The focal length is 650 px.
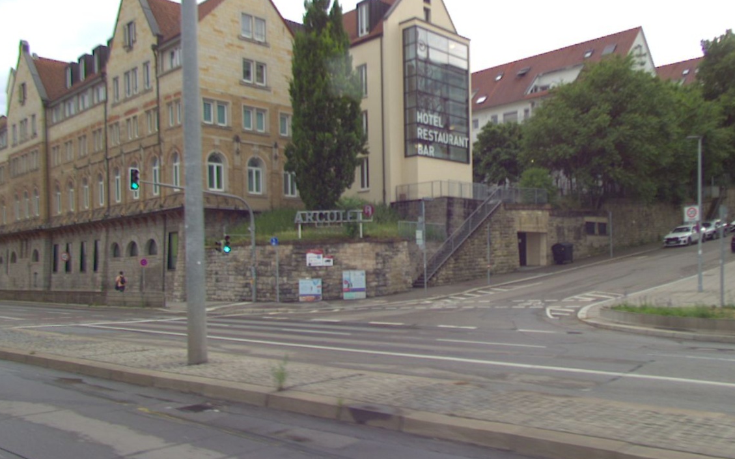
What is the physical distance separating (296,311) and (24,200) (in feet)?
138

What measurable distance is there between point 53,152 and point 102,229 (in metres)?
12.8

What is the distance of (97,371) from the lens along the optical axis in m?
10.2

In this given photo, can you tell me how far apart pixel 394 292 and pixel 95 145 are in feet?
95.6

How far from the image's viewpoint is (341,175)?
1461 inches

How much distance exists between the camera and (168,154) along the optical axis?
1641 inches

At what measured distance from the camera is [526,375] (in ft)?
31.7

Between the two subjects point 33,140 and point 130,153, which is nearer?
point 130,153

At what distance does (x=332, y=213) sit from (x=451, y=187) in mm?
9138

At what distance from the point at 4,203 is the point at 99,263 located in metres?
25.9

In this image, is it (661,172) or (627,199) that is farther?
(661,172)

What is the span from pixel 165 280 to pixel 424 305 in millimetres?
20066

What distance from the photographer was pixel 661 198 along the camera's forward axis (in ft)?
188

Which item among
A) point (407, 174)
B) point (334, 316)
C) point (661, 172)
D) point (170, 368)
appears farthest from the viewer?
point (661, 172)

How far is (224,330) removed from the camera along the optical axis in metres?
19.9

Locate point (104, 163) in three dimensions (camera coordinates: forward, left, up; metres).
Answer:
(48.52, 18.96, 4.56)

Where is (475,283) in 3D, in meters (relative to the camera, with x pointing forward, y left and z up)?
(36.38, -6.15, -2.96)

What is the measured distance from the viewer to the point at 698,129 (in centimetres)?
5881

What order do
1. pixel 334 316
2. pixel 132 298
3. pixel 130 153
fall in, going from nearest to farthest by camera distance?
pixel 334 316
pixel 132 298
pixel 130 153

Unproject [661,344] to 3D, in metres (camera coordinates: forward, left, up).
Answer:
(14.34, -6.70, -2.54)

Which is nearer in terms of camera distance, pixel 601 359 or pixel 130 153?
pixel 601 359

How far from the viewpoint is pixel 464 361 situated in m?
11.4

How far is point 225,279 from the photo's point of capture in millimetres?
36601
